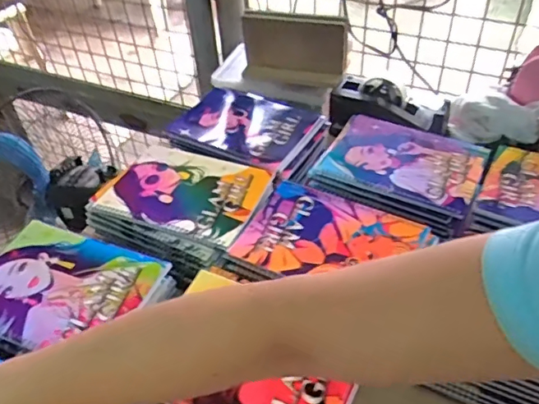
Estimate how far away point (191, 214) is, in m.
0.669
